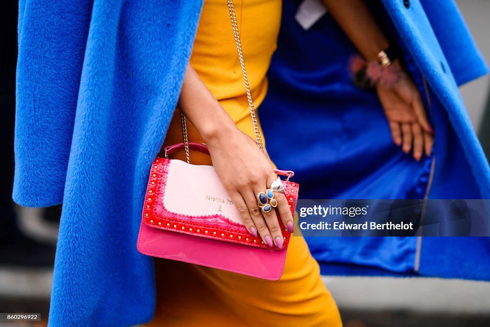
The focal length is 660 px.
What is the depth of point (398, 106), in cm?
117.7
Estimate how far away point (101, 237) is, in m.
0.902
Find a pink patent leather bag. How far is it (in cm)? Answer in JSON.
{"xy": [205, 220], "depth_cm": 86.9}
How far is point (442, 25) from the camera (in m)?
1.149
